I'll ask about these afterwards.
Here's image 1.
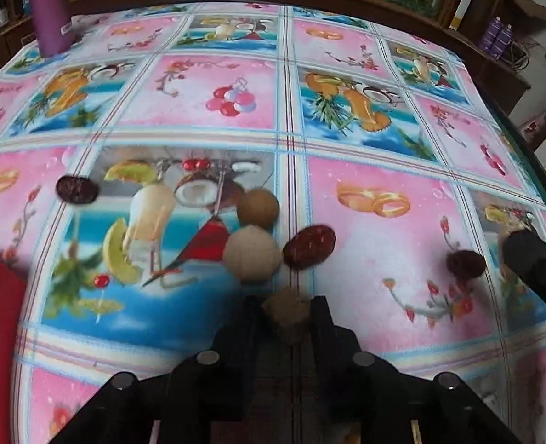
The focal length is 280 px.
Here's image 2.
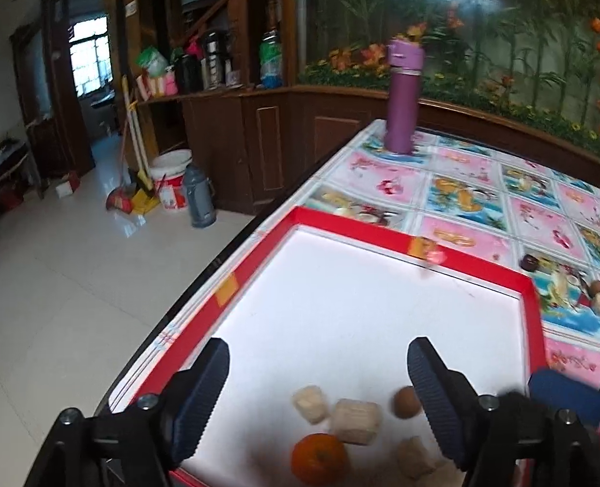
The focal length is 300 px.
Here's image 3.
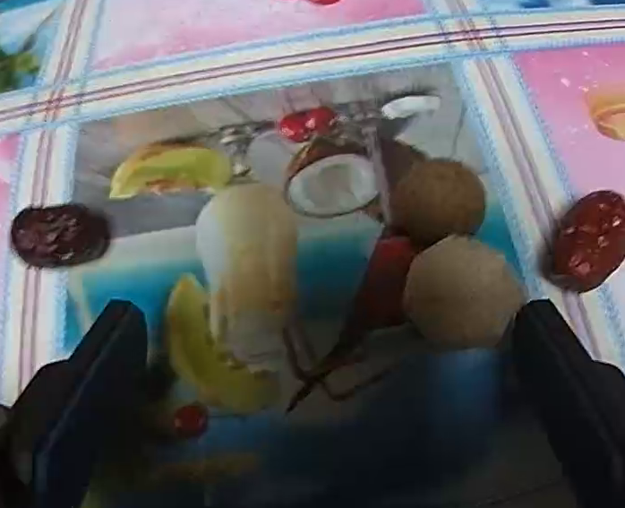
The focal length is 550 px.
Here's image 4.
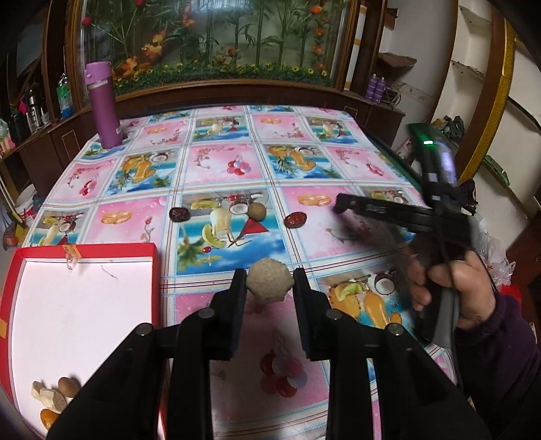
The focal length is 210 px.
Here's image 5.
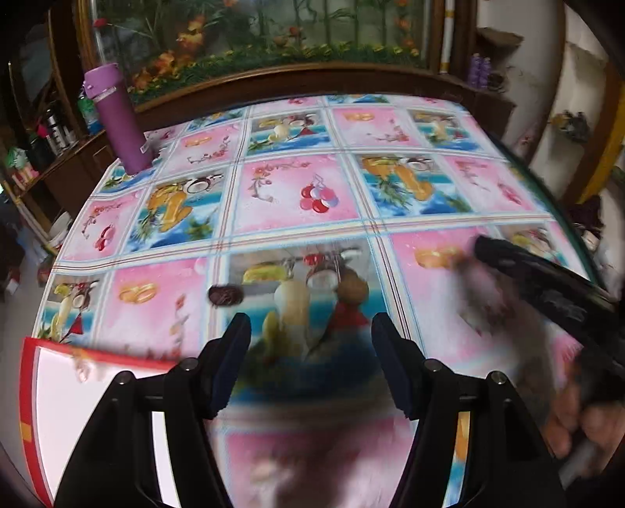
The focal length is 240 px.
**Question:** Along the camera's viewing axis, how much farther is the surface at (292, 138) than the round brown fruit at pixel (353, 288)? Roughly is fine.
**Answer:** 148 mm, approximately.

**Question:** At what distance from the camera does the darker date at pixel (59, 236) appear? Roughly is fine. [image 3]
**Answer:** Roughly 133 mm.

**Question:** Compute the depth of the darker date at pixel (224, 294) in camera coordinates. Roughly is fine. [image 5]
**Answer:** Somewhere near 169 mm.

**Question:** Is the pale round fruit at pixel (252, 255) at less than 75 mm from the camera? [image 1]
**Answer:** No

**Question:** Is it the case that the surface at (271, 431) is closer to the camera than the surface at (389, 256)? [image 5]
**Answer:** Yes

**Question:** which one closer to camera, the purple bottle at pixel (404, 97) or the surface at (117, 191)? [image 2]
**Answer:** The purple bottle at pixel (404, 97) sits closer.

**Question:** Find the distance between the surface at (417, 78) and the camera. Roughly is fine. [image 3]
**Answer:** Roughly 164 mm from the viewpoint.

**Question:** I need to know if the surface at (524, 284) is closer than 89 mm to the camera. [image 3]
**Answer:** No

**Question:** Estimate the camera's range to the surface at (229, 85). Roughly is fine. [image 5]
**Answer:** About 839 mm from the camera.

